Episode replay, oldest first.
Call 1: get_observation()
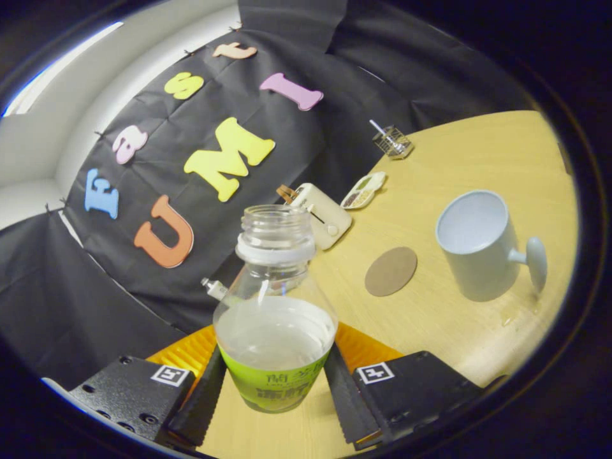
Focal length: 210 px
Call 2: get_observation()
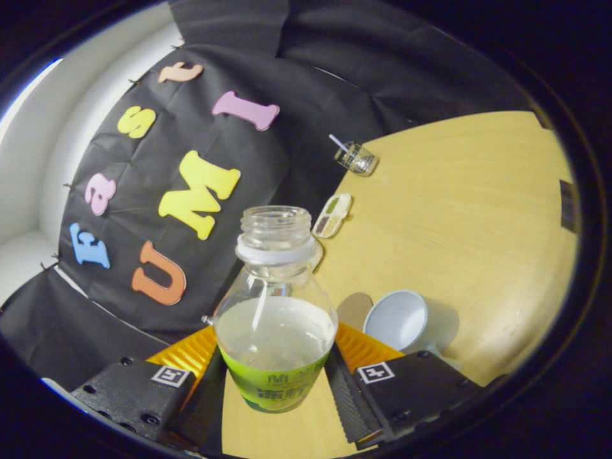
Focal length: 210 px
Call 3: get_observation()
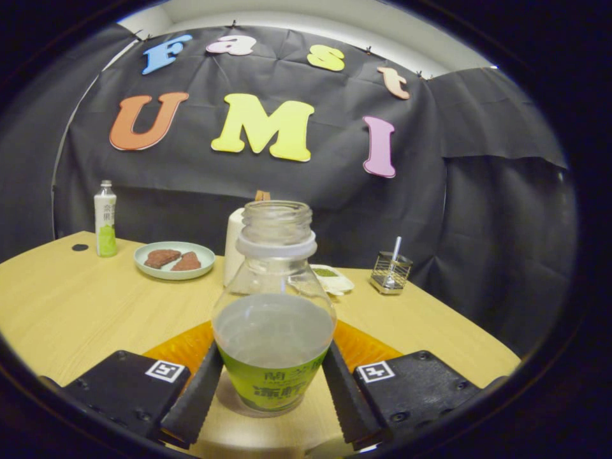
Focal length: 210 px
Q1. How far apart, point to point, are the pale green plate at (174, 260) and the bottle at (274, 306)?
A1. About 0.489 m.

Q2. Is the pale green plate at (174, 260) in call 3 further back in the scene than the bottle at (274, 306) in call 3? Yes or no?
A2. Yes

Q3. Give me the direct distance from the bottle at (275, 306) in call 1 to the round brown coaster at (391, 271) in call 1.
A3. I'd say 0.271 m.

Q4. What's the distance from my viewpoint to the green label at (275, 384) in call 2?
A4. It's about 0.077 m away.

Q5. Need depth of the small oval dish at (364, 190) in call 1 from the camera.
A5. Looks like 0.676 m.

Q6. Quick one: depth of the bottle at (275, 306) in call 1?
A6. About 0.084 m from the camera.

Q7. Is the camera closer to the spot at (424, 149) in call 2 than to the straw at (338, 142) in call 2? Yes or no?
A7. Yes

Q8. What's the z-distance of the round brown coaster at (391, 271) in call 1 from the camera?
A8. Roughly 0.305 m from the viewpoint.

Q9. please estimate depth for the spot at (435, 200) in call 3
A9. Its depth is about 0.884 m.

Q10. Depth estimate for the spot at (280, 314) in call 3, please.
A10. It's about 0.085 m away.

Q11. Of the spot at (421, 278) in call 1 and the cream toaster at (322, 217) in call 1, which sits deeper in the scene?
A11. It would be the cream toaster at (322, 217) in call 1.

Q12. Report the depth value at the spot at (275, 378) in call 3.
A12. 0.080 m or so.

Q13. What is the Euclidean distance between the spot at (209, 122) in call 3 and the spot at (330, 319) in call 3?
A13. ~0.756 m

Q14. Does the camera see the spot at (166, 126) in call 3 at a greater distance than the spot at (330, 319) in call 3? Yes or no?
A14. Yes

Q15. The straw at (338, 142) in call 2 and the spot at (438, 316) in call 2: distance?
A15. I'd say 0.652 m.

